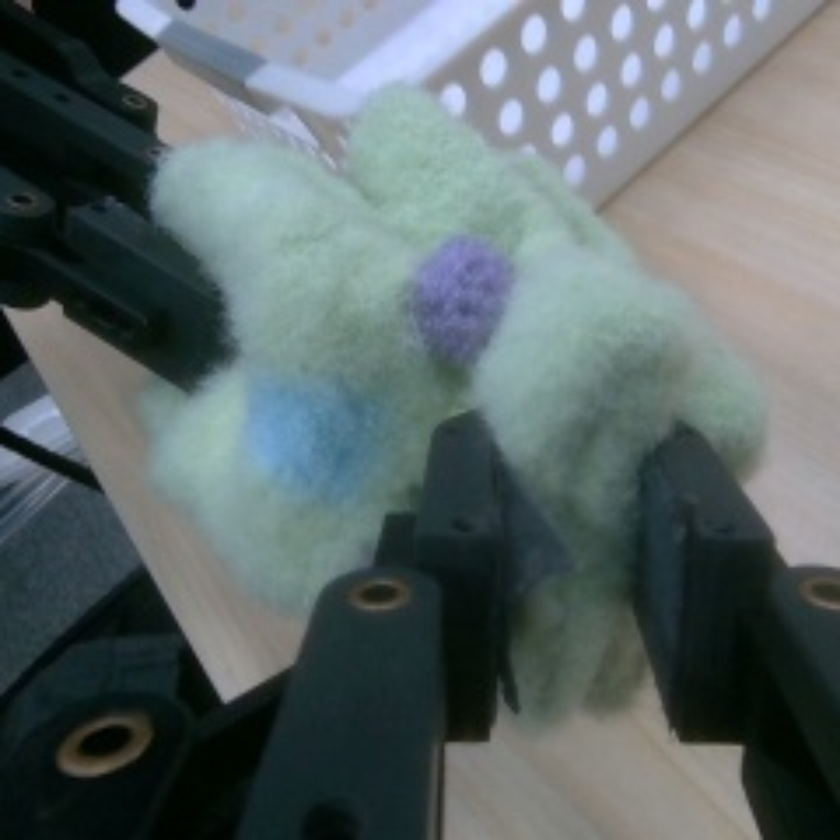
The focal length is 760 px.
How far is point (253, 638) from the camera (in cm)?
22.0
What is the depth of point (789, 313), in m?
0.209
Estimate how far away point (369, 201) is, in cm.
11.2
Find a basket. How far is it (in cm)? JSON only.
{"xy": [579, 78], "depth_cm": 21.7}
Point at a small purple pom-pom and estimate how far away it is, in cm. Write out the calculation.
Position in the image: (467, 274)
Endpoints: (418, 277), (500, 318)
Size in pixels = √((500 - 418)² + (318 - 277)²) = 92 px
Physical size ≈ 1.2 cm
Distance = focal length · physical size / size in pixels = 760 · 1.2 / 92 = 9.9 cm
